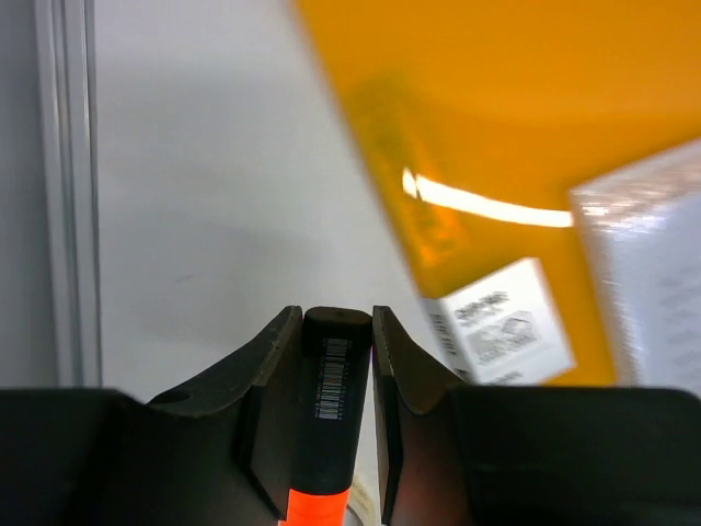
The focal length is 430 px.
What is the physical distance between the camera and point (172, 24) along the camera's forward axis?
21.7cm

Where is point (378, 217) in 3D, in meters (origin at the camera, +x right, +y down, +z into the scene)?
(0.014, -0.028, 0.234)

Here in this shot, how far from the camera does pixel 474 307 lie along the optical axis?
234 mm

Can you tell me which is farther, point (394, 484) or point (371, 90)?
point (371, 90)

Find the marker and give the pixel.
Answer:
[332,384]

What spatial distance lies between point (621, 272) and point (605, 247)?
0.017m

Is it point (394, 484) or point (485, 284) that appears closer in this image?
point (394, 484)

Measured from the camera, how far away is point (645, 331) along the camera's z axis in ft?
0.781

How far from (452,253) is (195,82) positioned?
164 millimetres

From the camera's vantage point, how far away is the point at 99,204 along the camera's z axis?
242 millimetres

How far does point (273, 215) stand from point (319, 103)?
64 millimetres

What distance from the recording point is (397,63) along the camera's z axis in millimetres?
213

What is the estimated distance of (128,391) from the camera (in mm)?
271

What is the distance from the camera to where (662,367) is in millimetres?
243

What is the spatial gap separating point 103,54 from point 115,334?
0.159m

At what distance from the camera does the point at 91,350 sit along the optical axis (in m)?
0.285

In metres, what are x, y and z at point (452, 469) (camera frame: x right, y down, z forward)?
(0.010, 0.020, 0.043)
